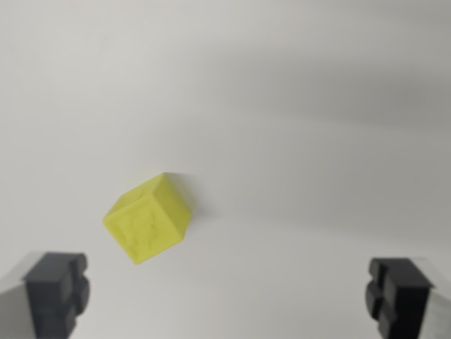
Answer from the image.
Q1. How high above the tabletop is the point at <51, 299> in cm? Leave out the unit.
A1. 26.6

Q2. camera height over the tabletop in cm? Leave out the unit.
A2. 33.7

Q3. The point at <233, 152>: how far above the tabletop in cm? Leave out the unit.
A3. 0.0

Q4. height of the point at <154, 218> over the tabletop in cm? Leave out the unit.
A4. 5.2

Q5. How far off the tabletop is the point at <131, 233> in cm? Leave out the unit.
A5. 5.2

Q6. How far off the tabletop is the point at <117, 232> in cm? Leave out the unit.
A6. 5.2

